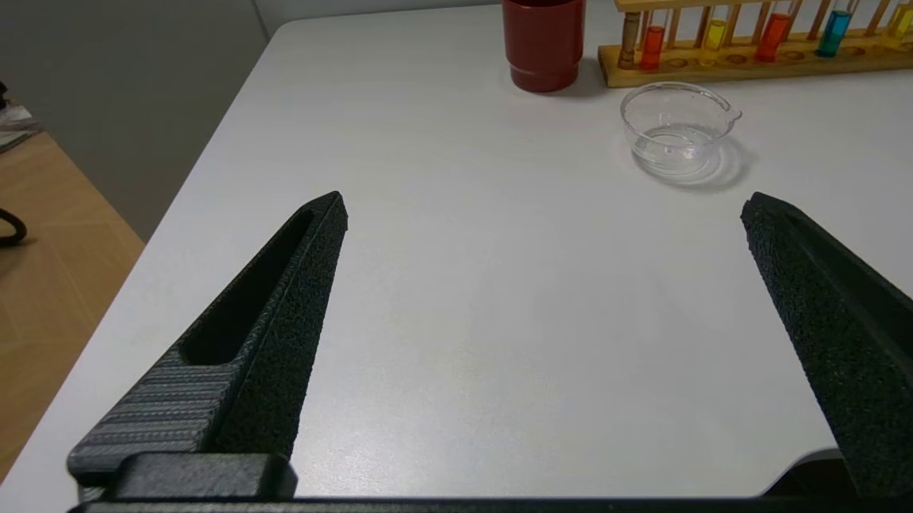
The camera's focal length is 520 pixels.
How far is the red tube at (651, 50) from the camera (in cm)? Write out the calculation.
Physical size: about 4.1 cm
Endpoints: (648, 70), (656, 26)
Apparent size = sqrt((656 - 648)^2 + (70 - 26)^2) = 45 px
Depth = focal length * physical size / apparent size = 520 * 4.1 / 45 = 47.4 cm
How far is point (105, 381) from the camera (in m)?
0.317
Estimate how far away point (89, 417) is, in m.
0.300
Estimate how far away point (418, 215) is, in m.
0.404
